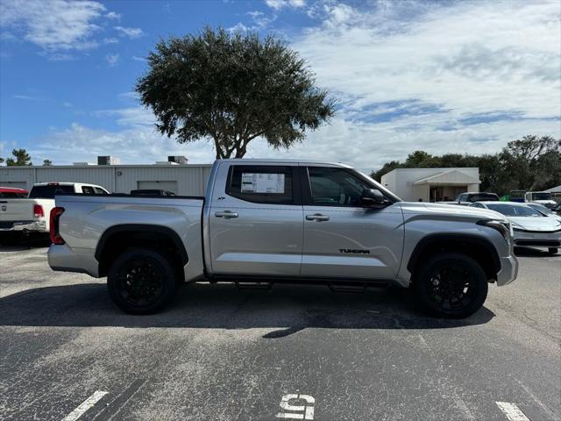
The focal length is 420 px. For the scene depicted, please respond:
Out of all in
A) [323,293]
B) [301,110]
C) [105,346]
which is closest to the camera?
[105,346]

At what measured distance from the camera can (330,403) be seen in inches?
129

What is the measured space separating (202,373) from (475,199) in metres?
20.0

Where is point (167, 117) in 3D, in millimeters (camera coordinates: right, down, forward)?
(-6306, -5177, 23422)

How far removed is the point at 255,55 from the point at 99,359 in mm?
19672

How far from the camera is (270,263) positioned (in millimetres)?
5285

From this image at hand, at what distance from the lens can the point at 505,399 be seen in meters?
3.38

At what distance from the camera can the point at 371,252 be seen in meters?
5.23

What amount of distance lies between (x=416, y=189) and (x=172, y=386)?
5228 cm

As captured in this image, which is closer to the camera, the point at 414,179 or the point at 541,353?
the point at 541,353

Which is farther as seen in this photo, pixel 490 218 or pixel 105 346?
pixel 490 218

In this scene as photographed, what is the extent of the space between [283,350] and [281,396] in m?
0.93

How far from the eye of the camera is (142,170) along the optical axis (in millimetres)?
26031

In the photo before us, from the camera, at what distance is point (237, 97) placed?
2172 centimetres

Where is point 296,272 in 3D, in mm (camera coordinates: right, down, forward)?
(206, 784, 5305)

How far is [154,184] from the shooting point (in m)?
26.0

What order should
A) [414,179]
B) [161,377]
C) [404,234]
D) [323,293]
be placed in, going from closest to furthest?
[161,377] → [404,234] → [323,293] → [414,179]

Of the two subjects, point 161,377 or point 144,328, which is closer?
point 161,377

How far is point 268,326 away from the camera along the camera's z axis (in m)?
4.99

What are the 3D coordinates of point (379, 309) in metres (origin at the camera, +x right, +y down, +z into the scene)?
(1.37, 1.36, 5.76)

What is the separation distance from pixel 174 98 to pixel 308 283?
743 inches

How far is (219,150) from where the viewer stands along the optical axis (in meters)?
24.3

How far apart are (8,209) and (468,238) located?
11186 mm
